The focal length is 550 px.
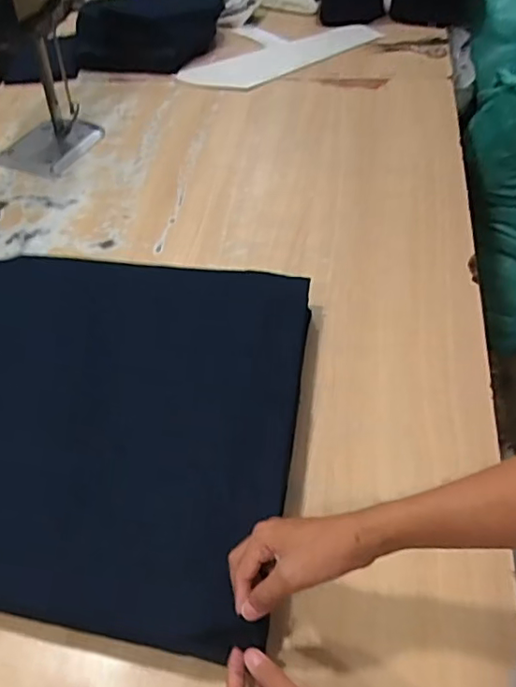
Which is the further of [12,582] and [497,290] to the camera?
[497,290]

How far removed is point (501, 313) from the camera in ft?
6.121

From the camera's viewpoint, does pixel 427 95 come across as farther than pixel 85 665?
Yes

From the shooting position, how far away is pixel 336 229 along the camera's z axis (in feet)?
3.565

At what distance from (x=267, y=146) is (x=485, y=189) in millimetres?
697

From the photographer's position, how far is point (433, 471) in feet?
2.385

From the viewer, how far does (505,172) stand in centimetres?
161.9

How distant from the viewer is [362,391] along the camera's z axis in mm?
835

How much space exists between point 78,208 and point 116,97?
52.7 centimetres

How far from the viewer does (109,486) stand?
0.671 meters

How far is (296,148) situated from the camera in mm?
1259

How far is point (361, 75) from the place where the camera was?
1476mm

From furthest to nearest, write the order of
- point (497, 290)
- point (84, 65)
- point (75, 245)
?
point (497, 290), point (84, 65), point (75, 245)

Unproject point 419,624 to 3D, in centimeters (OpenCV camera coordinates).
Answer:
(16.6, 30.4, 59.6)

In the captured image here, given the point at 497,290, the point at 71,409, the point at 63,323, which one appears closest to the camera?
the point at 71,409

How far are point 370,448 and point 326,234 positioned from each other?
18.42 inches

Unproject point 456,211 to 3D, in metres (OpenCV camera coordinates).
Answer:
(0.345, -0.232, 1.105)

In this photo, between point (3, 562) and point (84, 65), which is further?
point (84, 65)

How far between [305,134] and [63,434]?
92.1 centimetres

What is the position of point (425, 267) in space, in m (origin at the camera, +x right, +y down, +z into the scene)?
(0.272, -0.122, 1.015)

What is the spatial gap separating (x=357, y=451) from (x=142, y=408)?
0.970 ft

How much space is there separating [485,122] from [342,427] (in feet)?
3.522

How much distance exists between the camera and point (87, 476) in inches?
26.40
